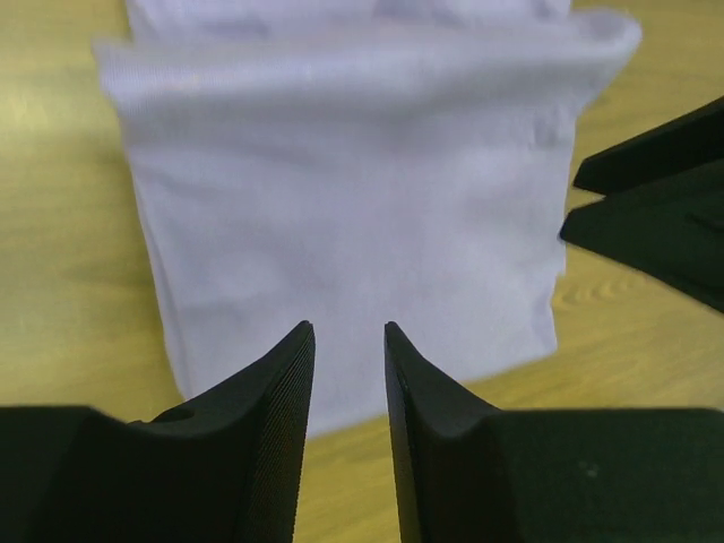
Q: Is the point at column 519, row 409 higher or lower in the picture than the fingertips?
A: lower
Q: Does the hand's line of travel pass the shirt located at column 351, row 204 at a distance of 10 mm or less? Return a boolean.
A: false
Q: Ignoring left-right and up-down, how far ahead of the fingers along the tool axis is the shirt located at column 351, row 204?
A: about 93 mm
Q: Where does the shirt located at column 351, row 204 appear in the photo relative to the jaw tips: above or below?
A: above
